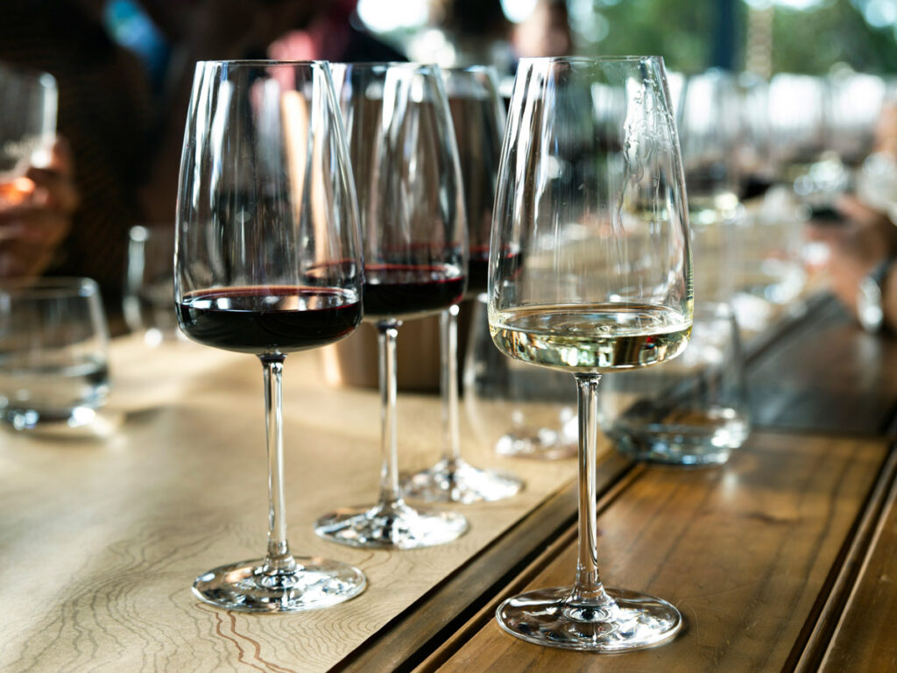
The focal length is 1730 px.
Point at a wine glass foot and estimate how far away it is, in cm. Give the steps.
Location: (589, 621)
Endpoints: (495, 615), (680, 625)
Apparent span = sqrt((680 - 495)^2 + (625 - 615)^2) = 185 px
Real span: about 7.5 cm
Depth = focal length * real span / apparent span = 1730 * 7.5 / 185 = 70.1 cm
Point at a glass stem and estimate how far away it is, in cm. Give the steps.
Location: (587, 496)
Endpoints: (587, 374), (589, 602)
Apparent span = sqrt((589 - 587)^2 + (602 - 374)^2) = 228 px
Real span: about 9.2 cm
Depth = focal length * real span / apparent span = 1730 * 9.2 / 228 = 69.8 cm
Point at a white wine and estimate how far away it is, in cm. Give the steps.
Location: (591, 335)
Endpoints: (492, 335), (688, 335)
Apparent span = 688 - 492 = 196 px
Real span: about 7.7 cm
Depth = focal length * real span / apparent span = 1730 * 7.7 / 196 = 68.0 cm
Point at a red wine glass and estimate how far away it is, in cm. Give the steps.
Location: (268, 272)
Endpoints: (259, 61), (282, 608)
Apparent span = sqrt((282 - 259)^2 + (608 - 61)^2) = 547 px
Real span: about 22.7 cm
Depth = focal length * real span / apparent span = 1730 * 22.7 / 547 = 71.8 cm
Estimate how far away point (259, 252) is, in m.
0.711
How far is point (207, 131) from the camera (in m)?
0.706
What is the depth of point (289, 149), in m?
0.712
